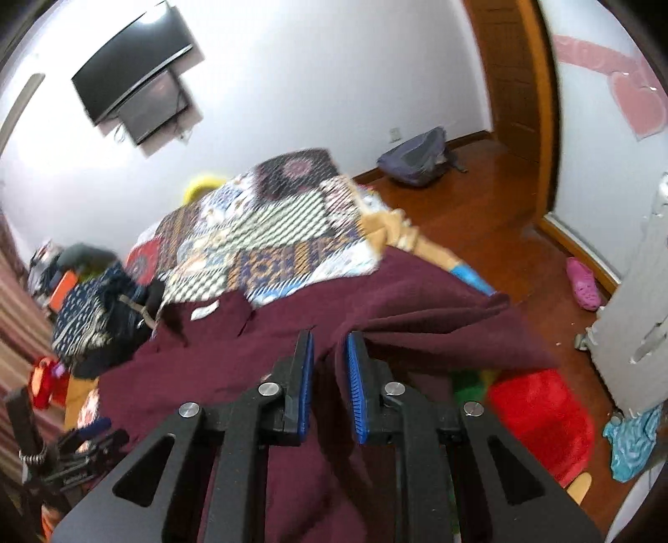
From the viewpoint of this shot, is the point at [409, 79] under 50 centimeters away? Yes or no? No
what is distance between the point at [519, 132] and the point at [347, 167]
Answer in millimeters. Around 1247 millimeters
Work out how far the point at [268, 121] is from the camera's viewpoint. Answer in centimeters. Around 124.1 centimeters
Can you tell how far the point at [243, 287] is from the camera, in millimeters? Around 449 millimeters
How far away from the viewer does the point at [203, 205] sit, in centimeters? Around 73.2 centimeters
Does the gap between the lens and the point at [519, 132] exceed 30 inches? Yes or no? Yes
